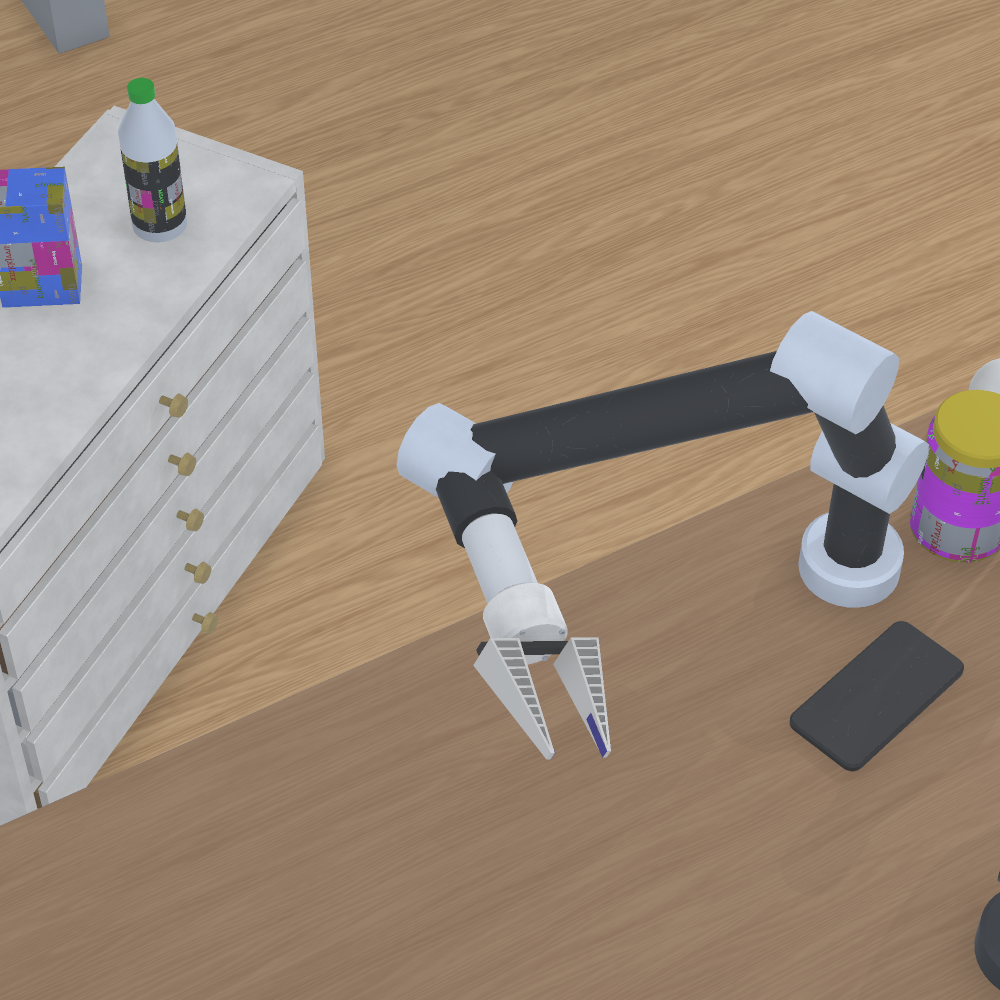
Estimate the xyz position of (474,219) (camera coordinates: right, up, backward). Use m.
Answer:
(-0.038, 0.420, -3.578)

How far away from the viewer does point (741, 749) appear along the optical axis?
1.95 metres

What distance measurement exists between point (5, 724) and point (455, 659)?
2.757 ft

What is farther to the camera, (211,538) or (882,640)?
(211,538)

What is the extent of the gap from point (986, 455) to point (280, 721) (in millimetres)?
621

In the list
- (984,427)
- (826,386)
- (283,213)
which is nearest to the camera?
(826,386)

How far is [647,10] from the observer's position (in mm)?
3904

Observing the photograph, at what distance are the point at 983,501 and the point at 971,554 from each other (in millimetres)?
70

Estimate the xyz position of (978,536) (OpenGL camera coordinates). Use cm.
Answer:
(40.9, -3.1, -204.3)

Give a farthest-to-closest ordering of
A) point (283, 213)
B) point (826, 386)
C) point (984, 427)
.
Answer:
point (283, 213), point (984, 427), point (826, 386)

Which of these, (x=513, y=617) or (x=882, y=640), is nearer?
(x=513, y=617)

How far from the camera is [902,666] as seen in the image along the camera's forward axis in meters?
1.99

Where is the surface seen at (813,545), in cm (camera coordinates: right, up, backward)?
(26.8, -3.9, -204.3)

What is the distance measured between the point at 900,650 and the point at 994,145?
186.7 centimetres

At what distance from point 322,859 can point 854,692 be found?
460 millimetres

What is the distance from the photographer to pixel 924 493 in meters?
2.04

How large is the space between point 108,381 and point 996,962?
1269 mm

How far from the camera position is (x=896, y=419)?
3318 mm

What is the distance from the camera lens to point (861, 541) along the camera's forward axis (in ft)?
6.57

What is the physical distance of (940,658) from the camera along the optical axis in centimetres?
199.9

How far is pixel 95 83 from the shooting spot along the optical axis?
12.395 feet

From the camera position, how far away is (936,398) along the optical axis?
3.35 meters
